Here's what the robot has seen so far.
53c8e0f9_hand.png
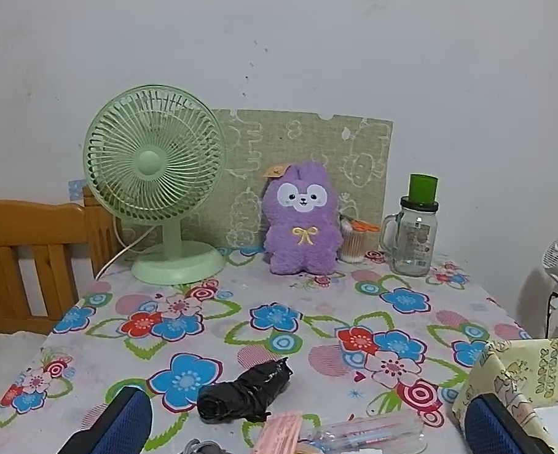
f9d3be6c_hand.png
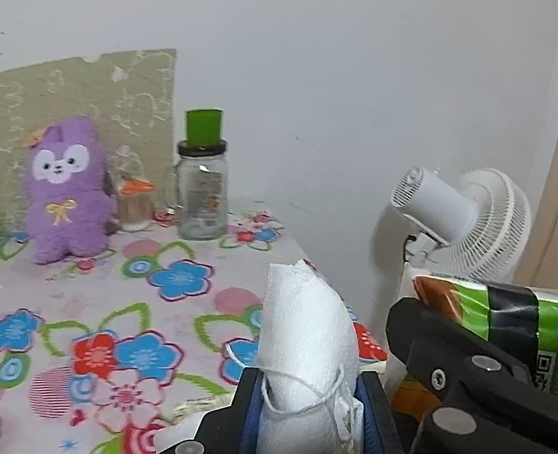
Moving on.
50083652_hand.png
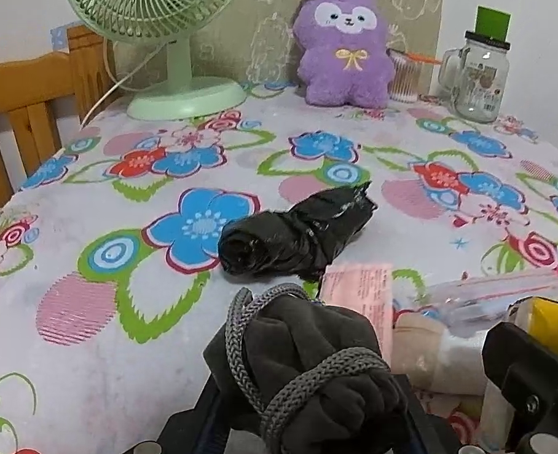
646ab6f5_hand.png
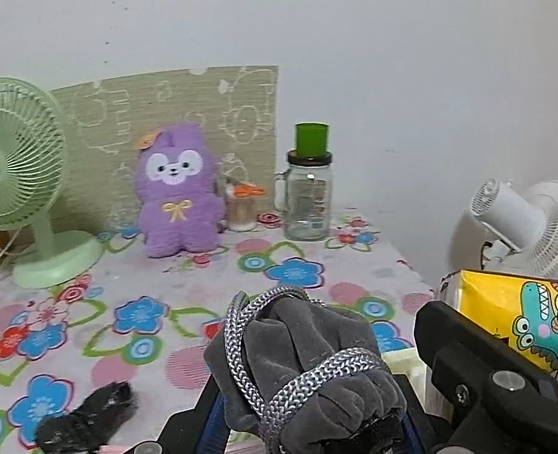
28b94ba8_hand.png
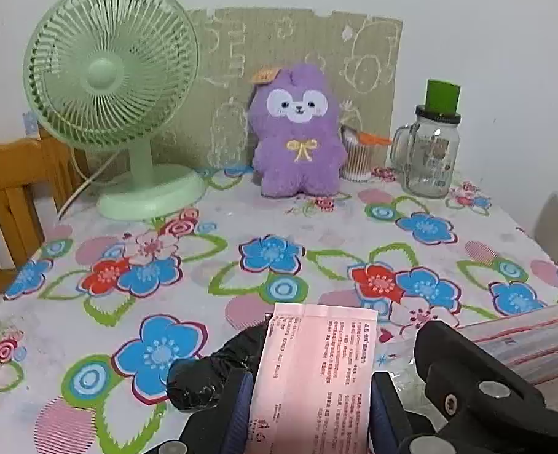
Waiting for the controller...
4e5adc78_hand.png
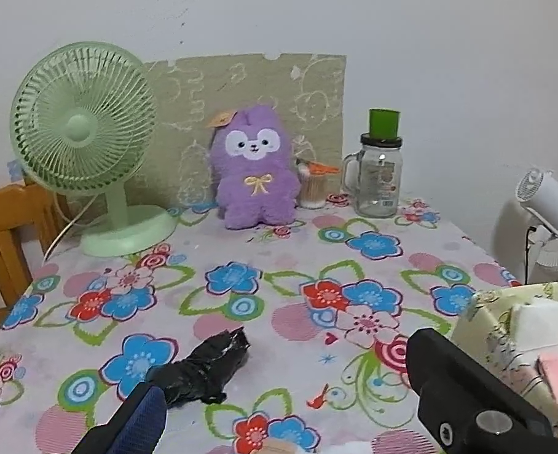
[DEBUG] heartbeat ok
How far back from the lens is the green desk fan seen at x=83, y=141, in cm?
43.9 centimetres.
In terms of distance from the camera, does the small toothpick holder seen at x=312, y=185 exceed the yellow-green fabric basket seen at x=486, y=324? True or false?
True.
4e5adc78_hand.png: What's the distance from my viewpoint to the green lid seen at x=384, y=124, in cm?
60.0 centimetres.
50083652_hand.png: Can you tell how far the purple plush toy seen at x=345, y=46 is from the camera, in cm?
48.3 centimetres.
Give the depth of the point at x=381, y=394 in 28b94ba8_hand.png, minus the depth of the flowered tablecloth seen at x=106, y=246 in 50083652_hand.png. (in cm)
-15.7 centimetres.
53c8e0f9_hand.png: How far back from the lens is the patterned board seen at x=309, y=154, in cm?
76.1 centimetres.
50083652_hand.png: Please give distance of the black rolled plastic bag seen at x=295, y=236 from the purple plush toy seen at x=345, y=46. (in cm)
39.1 centimetres.
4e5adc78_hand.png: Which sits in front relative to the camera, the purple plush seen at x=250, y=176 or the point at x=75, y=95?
The point at x=75, y=95.
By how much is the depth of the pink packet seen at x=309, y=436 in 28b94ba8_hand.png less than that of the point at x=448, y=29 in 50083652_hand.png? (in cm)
47.3 centimetres.
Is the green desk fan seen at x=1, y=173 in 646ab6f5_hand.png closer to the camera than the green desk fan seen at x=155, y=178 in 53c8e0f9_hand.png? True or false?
True.
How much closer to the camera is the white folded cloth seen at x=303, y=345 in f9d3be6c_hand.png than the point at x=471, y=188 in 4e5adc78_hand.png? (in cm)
72.4 centimetres.
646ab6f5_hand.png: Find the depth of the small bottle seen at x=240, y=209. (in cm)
65.0 centimetres.
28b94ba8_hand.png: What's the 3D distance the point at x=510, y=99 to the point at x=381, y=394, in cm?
77.3 centimetres.
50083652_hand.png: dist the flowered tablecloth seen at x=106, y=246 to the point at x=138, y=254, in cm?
3.0 centimetres.
